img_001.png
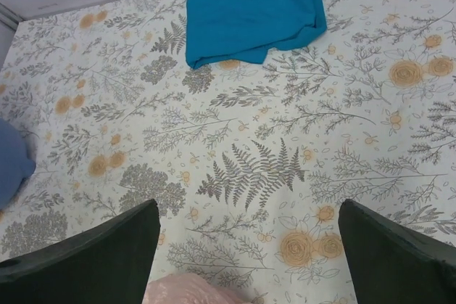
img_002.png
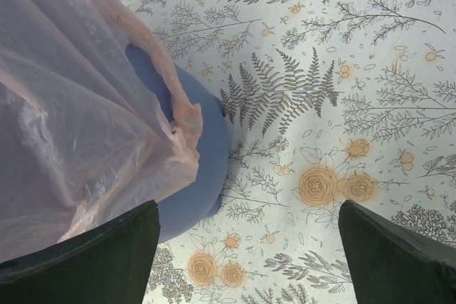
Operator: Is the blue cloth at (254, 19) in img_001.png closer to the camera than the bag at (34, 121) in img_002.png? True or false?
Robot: false
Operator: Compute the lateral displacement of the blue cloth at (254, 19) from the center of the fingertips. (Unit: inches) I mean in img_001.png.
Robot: right 0.3
